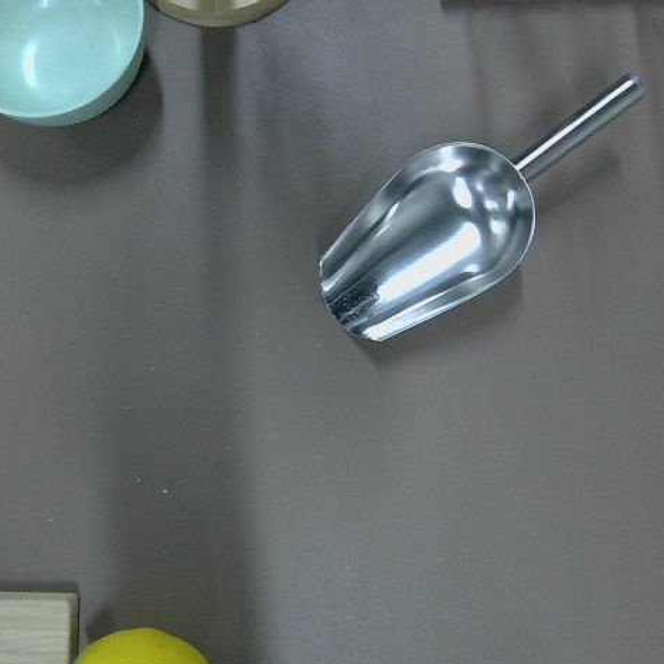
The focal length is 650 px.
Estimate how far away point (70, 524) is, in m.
0.441
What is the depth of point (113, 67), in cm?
46.8
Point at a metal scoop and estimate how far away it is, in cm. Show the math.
Position in the image: (446, 230)
Edge pixels: (436, 147), (530, 242)
Apparent size = √((530 − 436)² + (242 − 147)²) = 134 px
Real size ≈ 8.6 cm
Distance from the camera = focal length × real size ÷ apparent size = 650 × 8.6 ÷ 134 = 41.7 cm
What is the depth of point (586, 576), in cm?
42.9
